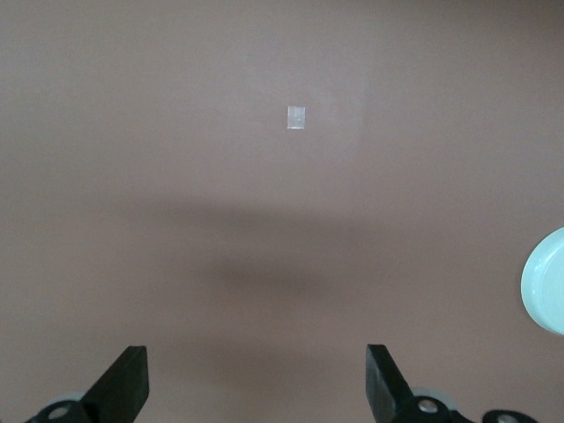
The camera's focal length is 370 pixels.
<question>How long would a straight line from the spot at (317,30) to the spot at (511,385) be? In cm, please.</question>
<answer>61.2 cm</answer>
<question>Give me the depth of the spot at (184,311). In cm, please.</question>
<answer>56.4 cm</answer>
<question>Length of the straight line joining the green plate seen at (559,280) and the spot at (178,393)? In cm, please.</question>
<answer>60.2 cm</answer>
